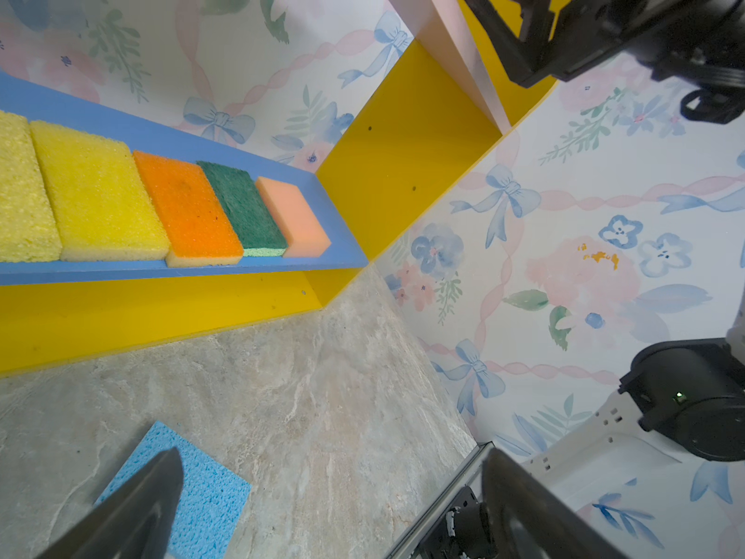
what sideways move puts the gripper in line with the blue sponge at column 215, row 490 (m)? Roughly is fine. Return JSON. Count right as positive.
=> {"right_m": -0.11}
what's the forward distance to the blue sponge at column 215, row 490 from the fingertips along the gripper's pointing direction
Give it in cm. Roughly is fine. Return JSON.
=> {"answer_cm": 14}
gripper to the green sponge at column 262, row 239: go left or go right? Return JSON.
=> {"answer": "left"}
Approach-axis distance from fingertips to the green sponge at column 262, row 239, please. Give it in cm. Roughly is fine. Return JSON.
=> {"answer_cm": 27}
